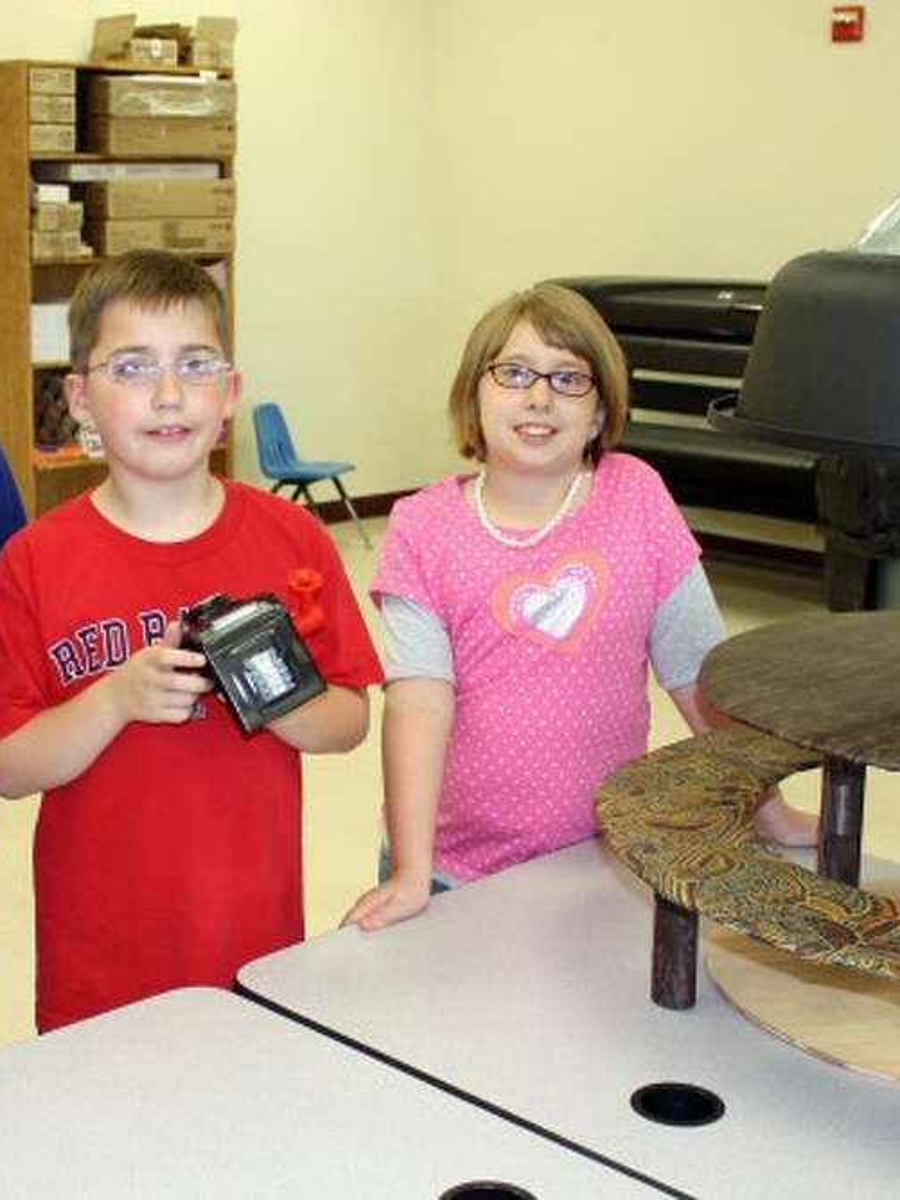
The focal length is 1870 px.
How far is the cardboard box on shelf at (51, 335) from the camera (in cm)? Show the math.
Opposite edges: (49, 302), (49, 367)
Real size ~ 21.9 cm
Apparent size = 367 - 302 = 65 px
Depth = focal length * real size / apparent size = 1870 * 21.9 / 65 = 630.0 cm
